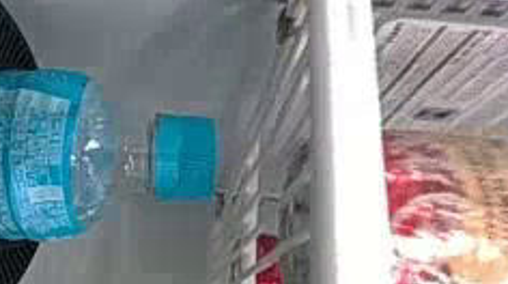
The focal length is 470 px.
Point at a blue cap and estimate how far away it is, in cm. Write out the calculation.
Position in the image: (186, 153)
Edge pixels: (185, 117), (185, 199)
Size in the image = 199 - 117 = 82 px
Actual size ~ 3.0 cm
Depth = focal length * actual size / size in the image = 470 * 3.0 / 82 = 17.2 cm
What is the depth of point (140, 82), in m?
0.26
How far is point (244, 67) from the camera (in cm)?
23.3
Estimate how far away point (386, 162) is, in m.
0.13
